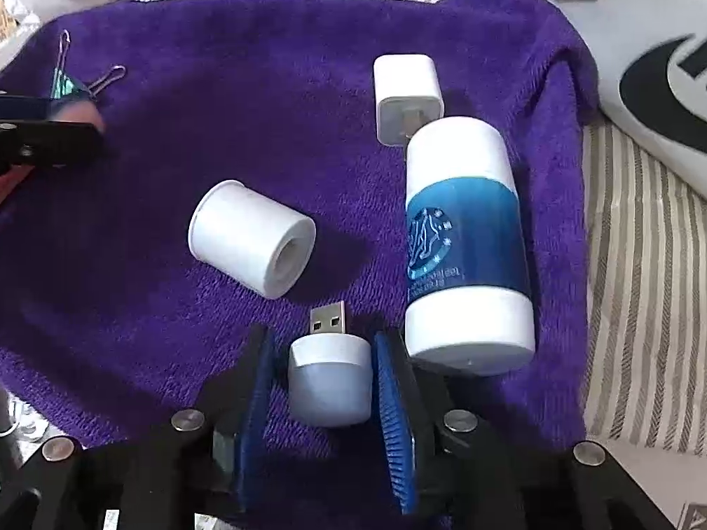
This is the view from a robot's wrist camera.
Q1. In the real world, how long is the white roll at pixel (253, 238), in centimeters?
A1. 4.0 centimeters

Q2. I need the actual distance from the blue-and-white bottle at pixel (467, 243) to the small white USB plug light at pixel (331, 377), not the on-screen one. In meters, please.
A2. 0.049 meters

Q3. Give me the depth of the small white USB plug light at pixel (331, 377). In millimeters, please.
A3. 107 millimeters

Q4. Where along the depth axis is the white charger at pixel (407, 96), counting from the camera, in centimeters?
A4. 15.2 centimeters

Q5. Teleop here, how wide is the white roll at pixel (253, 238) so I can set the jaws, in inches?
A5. 1.1 inches

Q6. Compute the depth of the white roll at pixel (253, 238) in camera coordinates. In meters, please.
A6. 0.125 meters

